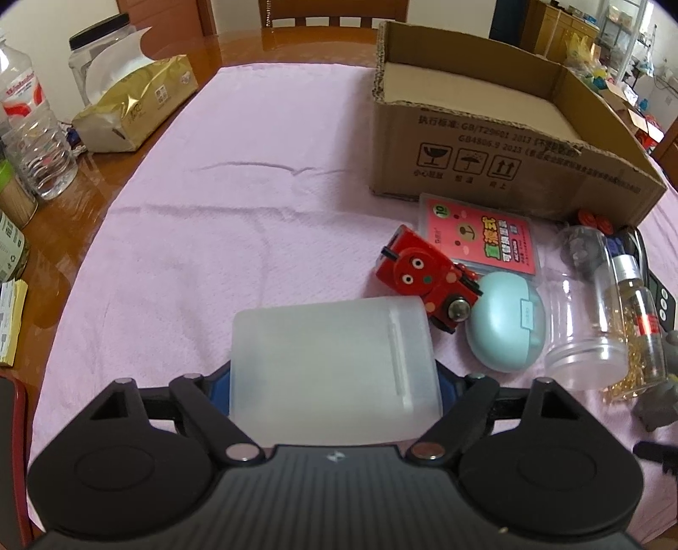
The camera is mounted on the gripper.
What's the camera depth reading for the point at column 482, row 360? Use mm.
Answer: 149 millimetres
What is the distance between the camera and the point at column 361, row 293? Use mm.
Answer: 179 millimetres
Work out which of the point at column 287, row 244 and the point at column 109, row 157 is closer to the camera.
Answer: the point at column 287, row 244
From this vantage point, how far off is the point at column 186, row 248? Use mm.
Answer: 196 millimetres
